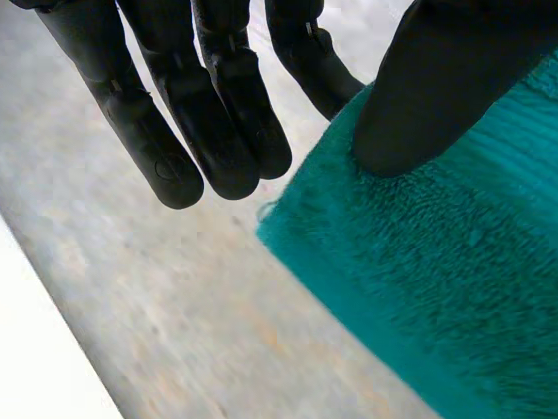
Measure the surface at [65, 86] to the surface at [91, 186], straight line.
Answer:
20.5 cm
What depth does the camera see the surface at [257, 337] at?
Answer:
53.2 cm
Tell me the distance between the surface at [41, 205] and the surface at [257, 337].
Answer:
43.1 cm
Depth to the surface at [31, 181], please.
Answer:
67.0 cm
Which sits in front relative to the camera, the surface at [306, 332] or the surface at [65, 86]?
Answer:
The surface at [306, 332]
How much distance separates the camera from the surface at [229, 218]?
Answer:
57.7 cm
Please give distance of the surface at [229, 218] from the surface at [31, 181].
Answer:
37.1 cm
